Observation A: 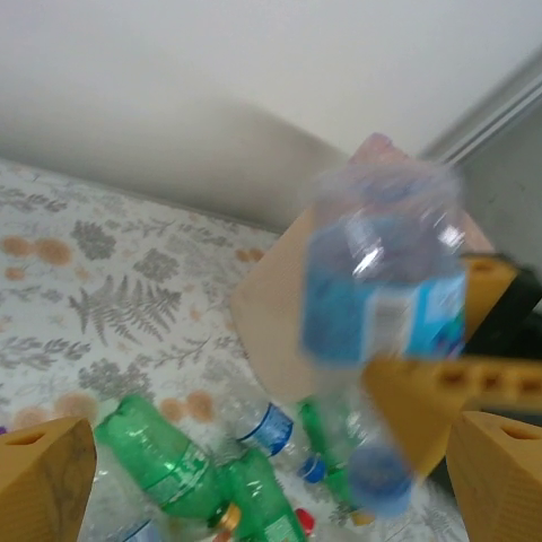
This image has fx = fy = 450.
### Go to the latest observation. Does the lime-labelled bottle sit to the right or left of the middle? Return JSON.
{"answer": "left"}

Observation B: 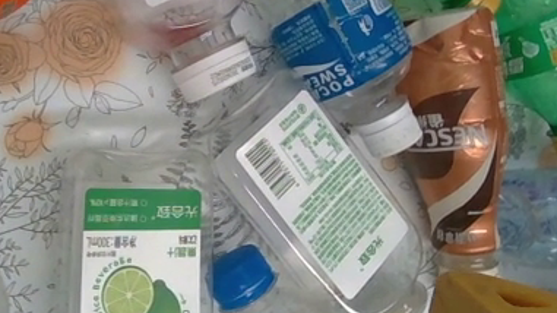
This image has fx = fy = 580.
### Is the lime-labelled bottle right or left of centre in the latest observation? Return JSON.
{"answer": "right"}

